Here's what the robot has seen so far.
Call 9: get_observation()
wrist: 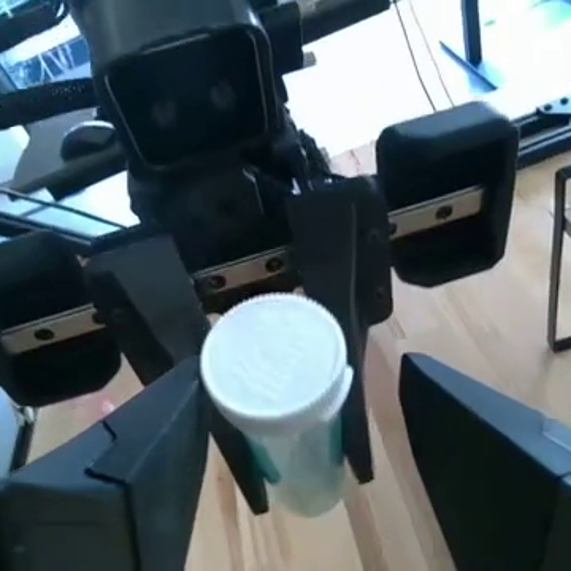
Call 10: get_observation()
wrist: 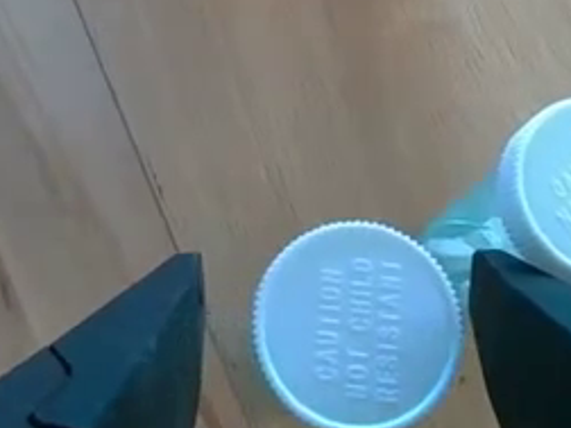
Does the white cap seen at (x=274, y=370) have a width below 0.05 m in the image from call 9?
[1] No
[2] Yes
[2] Yes
